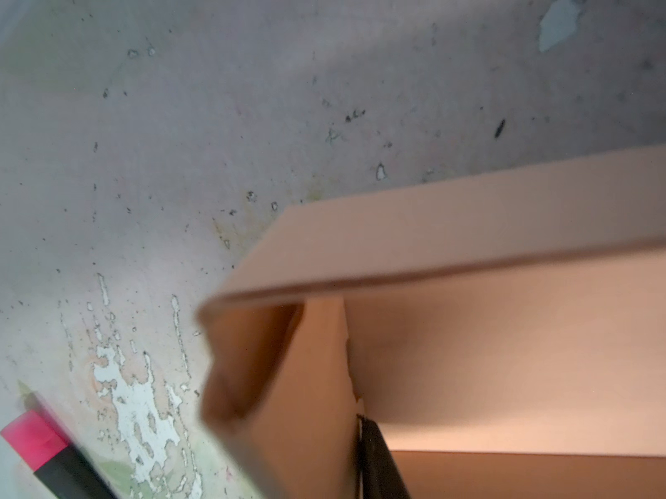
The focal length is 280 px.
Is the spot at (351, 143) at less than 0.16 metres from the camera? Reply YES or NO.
YES
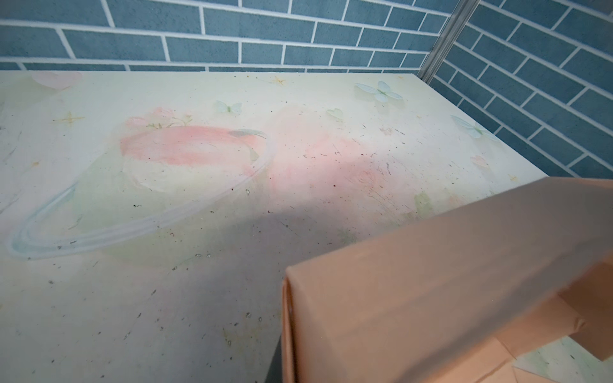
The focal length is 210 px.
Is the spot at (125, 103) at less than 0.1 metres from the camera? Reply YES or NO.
NO
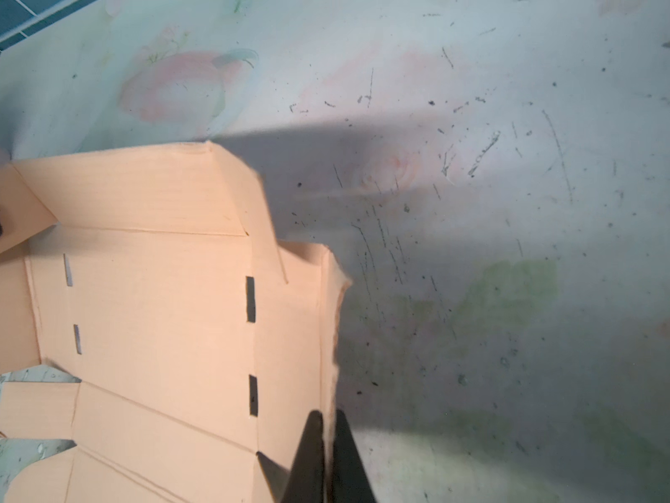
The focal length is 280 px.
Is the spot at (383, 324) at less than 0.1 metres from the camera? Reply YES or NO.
NO
